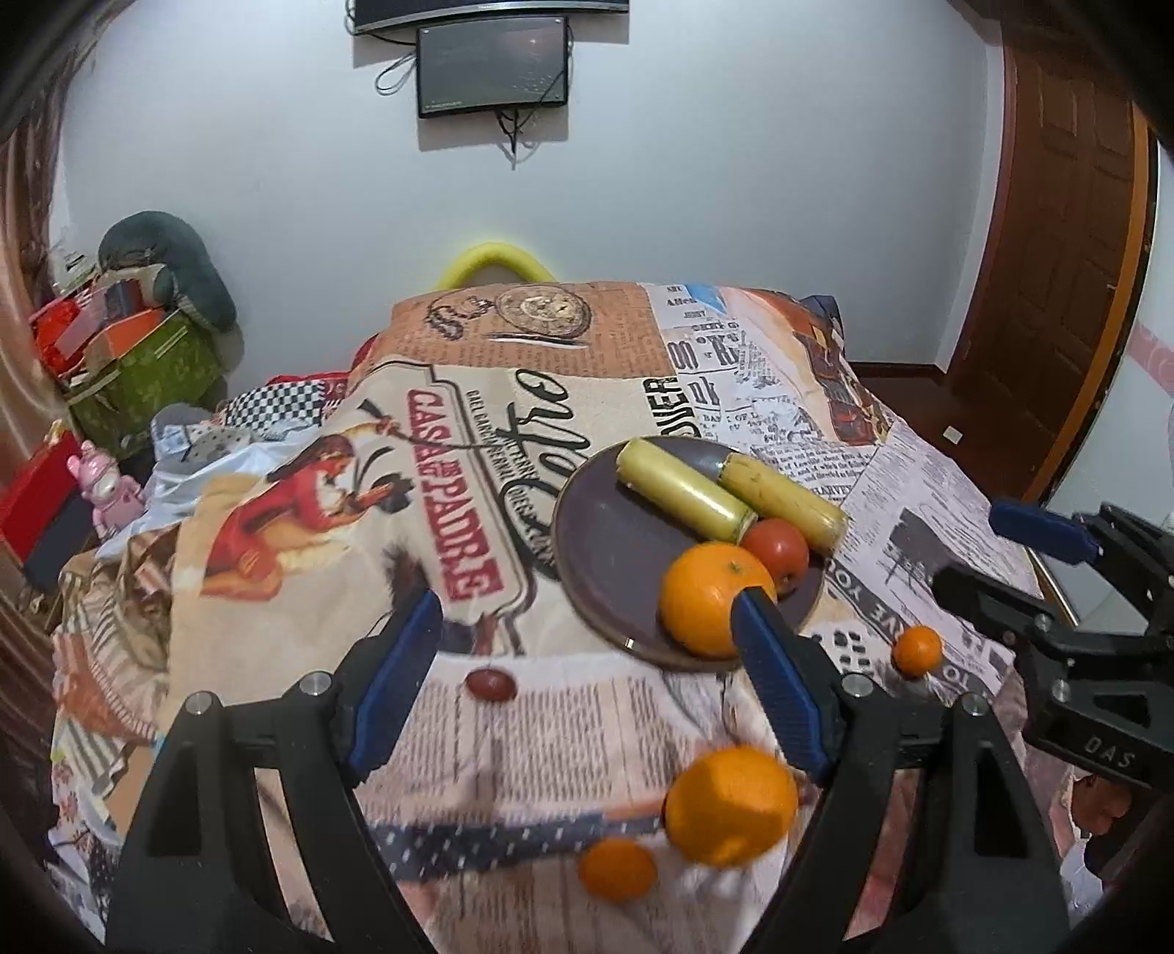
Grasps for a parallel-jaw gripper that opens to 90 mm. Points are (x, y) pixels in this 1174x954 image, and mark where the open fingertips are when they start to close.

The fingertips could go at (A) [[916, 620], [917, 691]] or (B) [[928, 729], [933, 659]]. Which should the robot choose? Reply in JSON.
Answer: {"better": "A", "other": "finger_hits_object"}

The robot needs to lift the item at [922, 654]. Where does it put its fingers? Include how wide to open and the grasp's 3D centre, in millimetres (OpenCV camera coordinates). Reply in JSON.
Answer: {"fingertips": [[894, 622], [934, 685]], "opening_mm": 59, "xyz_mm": [228, 126, 237]}

